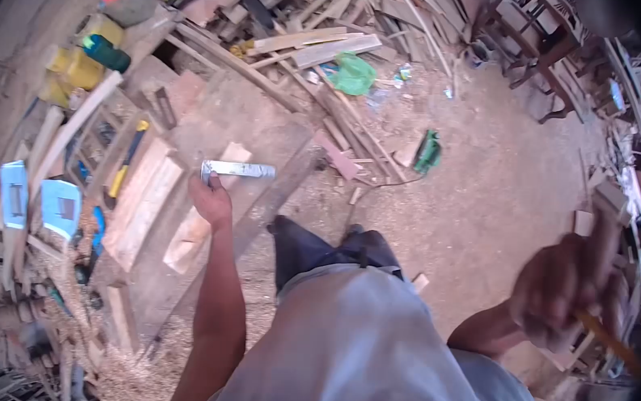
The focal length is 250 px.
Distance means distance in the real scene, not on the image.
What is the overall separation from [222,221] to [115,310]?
2.153ft

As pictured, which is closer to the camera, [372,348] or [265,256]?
[372,348]

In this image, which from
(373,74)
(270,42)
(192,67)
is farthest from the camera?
(373,74)

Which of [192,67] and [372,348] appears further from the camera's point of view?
[192,67]

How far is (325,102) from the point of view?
116.7 cm

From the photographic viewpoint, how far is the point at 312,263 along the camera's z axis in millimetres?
674

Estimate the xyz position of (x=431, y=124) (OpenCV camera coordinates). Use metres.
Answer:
(0.716, -0.487, 1.418)

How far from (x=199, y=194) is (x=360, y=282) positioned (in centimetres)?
39.1

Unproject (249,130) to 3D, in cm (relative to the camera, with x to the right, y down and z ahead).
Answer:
(-20.1, -20.1, 67.2)

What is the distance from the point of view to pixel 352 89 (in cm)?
116.4

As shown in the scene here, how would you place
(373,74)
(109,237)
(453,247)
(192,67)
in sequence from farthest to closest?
1. (453,247)
2. (373,74)
3. (192,67)
4. (109,237)

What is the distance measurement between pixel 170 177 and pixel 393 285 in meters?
0.62

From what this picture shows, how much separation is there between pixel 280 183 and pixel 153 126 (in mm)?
557

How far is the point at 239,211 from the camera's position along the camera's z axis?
2.320 ft

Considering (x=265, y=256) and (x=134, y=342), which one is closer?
(x=134, y=342)

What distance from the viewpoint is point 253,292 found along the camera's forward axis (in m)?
1.43

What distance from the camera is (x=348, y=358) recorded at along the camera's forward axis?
0.736ft

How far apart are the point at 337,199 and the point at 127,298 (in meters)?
1.20

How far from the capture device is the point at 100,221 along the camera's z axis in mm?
624

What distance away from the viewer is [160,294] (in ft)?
2.20

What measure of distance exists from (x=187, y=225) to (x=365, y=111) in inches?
40.68

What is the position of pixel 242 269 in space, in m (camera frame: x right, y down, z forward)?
(-0.458, 0.408, 1.378)

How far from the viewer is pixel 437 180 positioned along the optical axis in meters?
1.46
